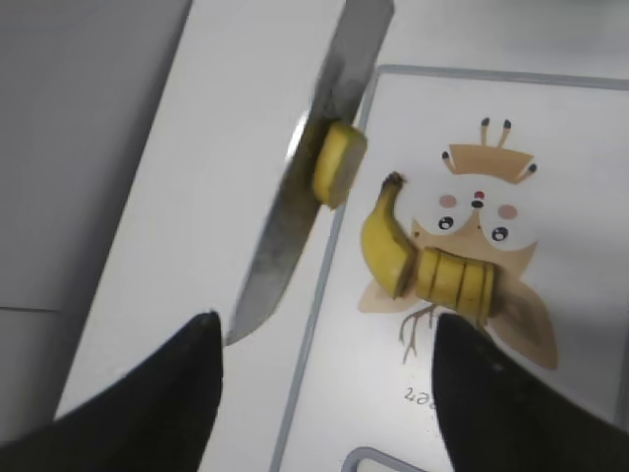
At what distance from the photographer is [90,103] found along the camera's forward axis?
50.0 centimetres

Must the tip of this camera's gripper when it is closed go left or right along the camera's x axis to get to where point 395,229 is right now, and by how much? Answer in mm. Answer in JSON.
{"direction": "right", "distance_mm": 59}

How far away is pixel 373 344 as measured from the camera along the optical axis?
374 millimetres

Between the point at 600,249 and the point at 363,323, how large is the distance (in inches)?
6.87

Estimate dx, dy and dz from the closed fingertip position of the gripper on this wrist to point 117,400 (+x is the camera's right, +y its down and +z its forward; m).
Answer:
(-0.035, -0.006, -0.040)

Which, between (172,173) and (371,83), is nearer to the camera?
(371,83)

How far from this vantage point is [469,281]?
1.075ft

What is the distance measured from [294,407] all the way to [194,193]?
0.229 m

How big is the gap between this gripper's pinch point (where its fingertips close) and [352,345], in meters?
0.270

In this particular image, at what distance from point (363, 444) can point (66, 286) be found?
13.83 inches

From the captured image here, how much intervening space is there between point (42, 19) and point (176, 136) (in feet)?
0.511

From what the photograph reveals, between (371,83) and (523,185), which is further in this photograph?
(371,83)

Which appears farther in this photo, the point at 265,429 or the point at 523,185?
the point at 265,429

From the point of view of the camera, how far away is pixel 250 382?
0.414 meters

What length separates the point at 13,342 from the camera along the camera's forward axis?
0.480 metres

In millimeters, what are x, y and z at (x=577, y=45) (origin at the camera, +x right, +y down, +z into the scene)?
(201, -133, 373)

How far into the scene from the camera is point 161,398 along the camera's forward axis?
0.082 metres

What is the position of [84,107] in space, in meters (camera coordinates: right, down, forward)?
(-0.234, -0.113, 0.494)

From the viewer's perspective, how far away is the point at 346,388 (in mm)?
375

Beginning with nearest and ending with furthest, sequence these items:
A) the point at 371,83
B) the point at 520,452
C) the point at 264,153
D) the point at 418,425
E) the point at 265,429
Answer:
the point at 520,452, the point at 418,425, the point at 265,429, the point at 371,83, the point at 264,153

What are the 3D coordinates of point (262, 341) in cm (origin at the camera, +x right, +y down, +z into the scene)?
(-4.5, 10.5, 41.8)

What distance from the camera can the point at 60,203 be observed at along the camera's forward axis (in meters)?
0.492

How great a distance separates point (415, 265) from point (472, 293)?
0.049 metres

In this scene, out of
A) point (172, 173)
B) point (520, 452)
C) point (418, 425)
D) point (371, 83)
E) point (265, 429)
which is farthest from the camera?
point (172, 173)

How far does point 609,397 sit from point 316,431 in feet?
0.668

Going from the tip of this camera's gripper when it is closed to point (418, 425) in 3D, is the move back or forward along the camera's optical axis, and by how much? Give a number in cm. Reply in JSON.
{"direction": "forward", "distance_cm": 22.9}

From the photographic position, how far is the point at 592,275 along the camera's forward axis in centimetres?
32.9
